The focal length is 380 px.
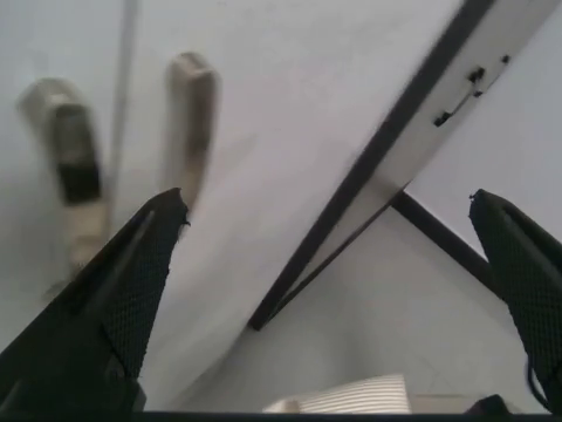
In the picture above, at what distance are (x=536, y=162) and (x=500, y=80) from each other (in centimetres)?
23.3

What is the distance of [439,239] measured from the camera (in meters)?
1.20

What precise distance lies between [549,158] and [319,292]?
674mm

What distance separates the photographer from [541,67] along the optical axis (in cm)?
85.0

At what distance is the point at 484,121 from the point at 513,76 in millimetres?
123

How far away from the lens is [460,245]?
1.17m

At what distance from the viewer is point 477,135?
99.4cm

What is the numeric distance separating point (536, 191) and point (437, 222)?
0.28 metres

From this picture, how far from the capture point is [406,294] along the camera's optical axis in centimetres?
105.4

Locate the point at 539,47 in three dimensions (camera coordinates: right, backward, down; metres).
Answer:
(0.585, -0.836, -0.371)

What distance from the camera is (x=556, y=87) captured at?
0.85m

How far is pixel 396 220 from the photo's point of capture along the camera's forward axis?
1.26 meters

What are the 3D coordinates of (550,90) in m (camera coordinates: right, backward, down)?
(0.632, -0.862, -0.282)

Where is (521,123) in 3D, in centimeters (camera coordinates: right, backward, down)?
(60.2, -92.6, -21.9)

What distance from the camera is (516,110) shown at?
0.92 metres

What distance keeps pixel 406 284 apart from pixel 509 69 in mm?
611

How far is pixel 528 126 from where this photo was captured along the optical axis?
91.9 cm
